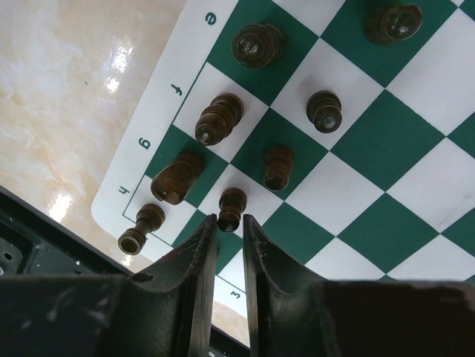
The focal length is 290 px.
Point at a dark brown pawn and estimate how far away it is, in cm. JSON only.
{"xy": [151, 216], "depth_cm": 17.3}
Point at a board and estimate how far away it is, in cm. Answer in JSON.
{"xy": [376, 204], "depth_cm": 15.3}
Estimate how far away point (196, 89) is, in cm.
14.4
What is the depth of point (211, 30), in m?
0.131
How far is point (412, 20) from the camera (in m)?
0.095
